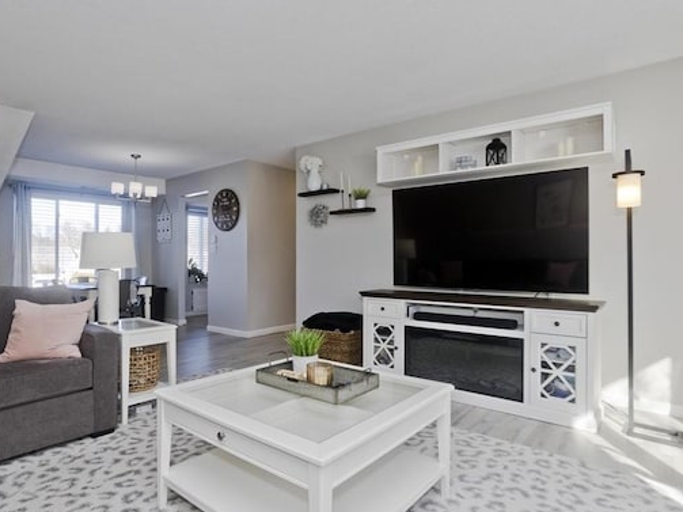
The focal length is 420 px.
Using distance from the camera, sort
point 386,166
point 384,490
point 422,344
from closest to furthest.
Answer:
1. point 384,490
2. point 422,344
3. point 386,166

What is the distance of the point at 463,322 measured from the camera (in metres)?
3.30

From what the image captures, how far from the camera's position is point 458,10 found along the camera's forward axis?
7.69 feet

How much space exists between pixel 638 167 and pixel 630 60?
72 cm

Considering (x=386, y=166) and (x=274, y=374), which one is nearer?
(x=274, y=374)

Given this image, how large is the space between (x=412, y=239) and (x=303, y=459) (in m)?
2.95

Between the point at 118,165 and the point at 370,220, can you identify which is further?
the point at 118,165

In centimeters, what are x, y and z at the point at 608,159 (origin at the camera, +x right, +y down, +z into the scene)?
(191, -69, 322)

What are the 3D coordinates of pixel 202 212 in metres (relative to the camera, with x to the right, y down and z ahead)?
(-2.65, -0.83, 7.90)

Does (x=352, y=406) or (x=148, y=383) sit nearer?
(x=352, y=406)

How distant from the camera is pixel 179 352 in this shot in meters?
4.73

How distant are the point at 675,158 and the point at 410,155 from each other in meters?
1.96

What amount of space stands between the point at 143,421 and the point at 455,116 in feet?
11.6

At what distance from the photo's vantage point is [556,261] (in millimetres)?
3344

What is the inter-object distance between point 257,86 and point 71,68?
1.30m

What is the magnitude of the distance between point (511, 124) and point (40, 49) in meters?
3.33

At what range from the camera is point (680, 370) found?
3.01m

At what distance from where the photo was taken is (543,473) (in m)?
2.21

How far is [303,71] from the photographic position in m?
3.03

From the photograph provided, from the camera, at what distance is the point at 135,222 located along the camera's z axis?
697 centimetres

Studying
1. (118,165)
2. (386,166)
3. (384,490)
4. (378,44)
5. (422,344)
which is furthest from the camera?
(118,165)

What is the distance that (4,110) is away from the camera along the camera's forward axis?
3.46 meters

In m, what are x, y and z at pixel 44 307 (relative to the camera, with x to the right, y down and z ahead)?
(-1.87, 0.32, 2.53)
